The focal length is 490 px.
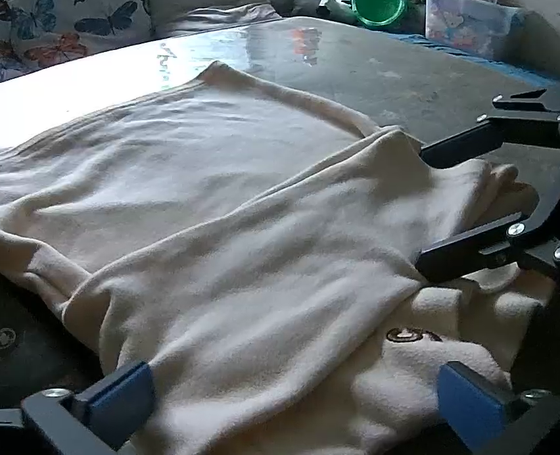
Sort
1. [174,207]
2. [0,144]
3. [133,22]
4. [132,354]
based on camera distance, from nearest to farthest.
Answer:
1. [132,354]
2. [174,207]
3. [0,144]
4. [133,22]

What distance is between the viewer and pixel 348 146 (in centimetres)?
30.2

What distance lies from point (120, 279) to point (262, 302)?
0.059 m

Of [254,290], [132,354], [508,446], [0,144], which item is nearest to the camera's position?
[508,446]

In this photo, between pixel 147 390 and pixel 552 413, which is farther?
pixel 147 390

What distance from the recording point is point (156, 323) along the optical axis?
18.0 cm

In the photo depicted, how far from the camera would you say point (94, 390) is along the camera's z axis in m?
0.119

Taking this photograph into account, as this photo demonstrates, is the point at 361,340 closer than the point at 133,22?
Yes

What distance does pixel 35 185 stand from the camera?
0.967 feet

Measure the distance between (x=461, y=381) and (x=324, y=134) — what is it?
0.845 ft

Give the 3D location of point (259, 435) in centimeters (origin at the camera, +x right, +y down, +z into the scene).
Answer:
(-0.7, 6.5, 14.4)

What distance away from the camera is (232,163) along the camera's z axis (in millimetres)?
312

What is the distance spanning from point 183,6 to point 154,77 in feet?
5.214

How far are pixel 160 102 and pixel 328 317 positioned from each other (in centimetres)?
27.7

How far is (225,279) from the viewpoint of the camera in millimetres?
212

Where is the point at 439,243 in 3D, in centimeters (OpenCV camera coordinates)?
(7.1, 0.7, 21.2)

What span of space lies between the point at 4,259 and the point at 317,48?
0.475 meters

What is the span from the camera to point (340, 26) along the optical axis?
71.3 centimetres

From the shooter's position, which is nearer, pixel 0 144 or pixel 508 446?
pixel 508 446

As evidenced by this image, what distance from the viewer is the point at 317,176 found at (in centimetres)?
27.5

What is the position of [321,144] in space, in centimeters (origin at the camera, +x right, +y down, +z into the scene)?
(2.9, -5.7, 33.6)

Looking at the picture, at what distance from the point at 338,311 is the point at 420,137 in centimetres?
22.8

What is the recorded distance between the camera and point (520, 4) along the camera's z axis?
1.803 metres
